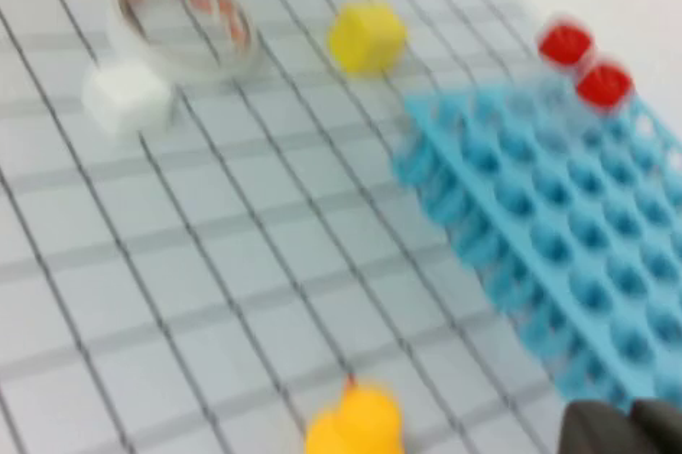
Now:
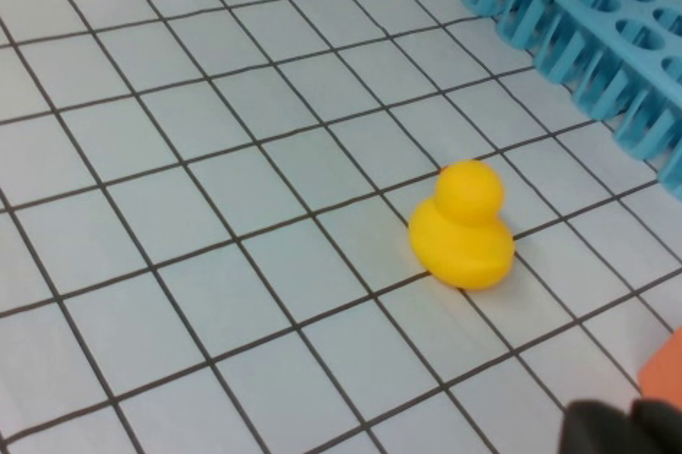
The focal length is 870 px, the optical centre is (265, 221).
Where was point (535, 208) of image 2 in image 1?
[433, 415]
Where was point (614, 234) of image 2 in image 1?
[507, 448]
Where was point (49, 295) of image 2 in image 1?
out of view
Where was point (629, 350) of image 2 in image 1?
out of view
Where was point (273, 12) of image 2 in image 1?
[198, 168]
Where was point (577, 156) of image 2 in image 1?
[478, 356]
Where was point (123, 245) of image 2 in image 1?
out of view
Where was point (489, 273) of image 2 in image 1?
out of view
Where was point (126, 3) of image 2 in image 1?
[48, 153]
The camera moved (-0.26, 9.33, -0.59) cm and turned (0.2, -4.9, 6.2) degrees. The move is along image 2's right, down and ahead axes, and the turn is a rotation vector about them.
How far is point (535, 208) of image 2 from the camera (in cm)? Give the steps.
In image 1: (433, 415)
Lens distortion: small
Without the rotation = (433, 415) rotated by (-0.2, 4.9, -6.2) degrees = (532, 399)
Parallax in y = 399 - 208 = 191 px
Pixels from centre = 399 - 221 = 178 px
Depth = (focal length * move down - pixels from centre * move ahead) / parallax = (870 * 9.33 - 178 * (-0.59)) / 191 = (8117.1 - (-105.02)) / 191 = 8222.12 / 191 = 43.0 cm
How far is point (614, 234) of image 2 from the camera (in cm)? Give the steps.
In image 1: (507, 448)
Lens distortion: small
Without the rotation = (507, 448) rotated by (-0.2, 4.9, -6.2) degrees = (614, 426)
Parallax in y = 426 - 234 = 192 px
Pixels from centre = 426 - 221 = 205 px
Depth = (focal length * move down - pixels from centre * move ahead) / parallax = (870 * 9.33 - 205 * (-0.59)) / 192 = (8117.1 - (-120.95)) / 192 = 8238.05 / 192 = 42.9 cm
